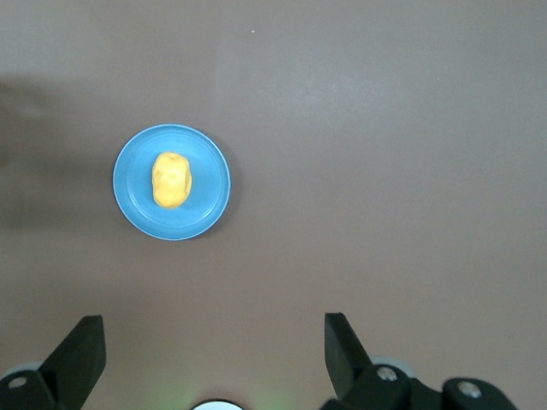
1. What would you say the width of the potato at pixel [171, 179] is (metres)? Answer in JSON.
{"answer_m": 0.063}
2. How long is the potato at pixel [171, 179] in actual size (metres)? Answer in JSON.
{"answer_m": 0.091}
3. From the camera, how far is the potato at pixel [171, 179] (metres)? Answer in JSON.
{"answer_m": 0.593}
4. How far is the plate at pixel [214, 192] away from the potato at pixel [171, 179] (metres)? Answer in JSON.
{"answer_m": 0.084}
